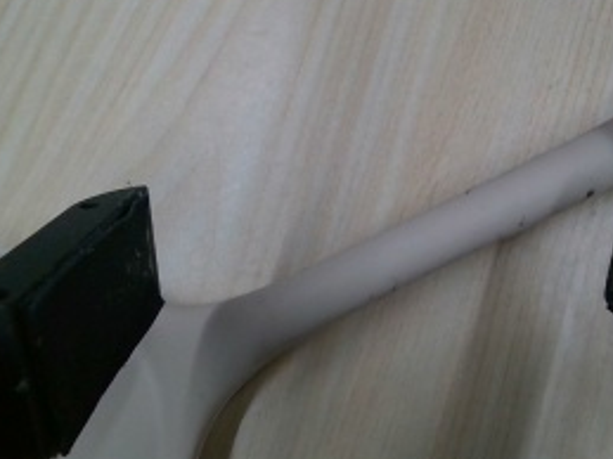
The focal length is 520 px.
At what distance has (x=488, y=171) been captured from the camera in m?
0.132

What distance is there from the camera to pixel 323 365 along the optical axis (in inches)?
5.03

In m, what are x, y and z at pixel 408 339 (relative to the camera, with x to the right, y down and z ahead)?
(0.025, 0.027, 0.126)

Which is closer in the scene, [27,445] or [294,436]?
[27,445]

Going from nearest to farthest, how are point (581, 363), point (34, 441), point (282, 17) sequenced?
point (34, 441) < point (581, 363) < point (282, 17)

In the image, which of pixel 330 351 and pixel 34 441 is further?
pixel 330 351

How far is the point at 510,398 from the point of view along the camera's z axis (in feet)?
0.391

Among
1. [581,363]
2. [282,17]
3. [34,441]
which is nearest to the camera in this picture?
[34,441]

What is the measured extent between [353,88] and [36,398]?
106 millimetres

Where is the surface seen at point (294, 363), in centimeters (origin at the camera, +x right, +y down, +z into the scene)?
(-0.3, 3.3, 12.9)

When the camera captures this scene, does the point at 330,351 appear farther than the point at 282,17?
No

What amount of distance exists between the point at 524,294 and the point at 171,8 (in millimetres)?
130

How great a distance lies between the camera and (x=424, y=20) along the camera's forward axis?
5.66 inches

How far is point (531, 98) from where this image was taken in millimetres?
134

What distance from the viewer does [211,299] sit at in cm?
13.5

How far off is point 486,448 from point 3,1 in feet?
0.623

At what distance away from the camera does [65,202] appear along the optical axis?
0.485ft

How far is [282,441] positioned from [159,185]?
74mm

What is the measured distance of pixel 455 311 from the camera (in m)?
0.125

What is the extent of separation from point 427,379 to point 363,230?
0.131 ft

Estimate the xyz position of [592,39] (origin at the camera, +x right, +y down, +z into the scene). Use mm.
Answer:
(80, -53, 135)

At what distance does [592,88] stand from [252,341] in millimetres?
112

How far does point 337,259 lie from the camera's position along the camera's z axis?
0.130m
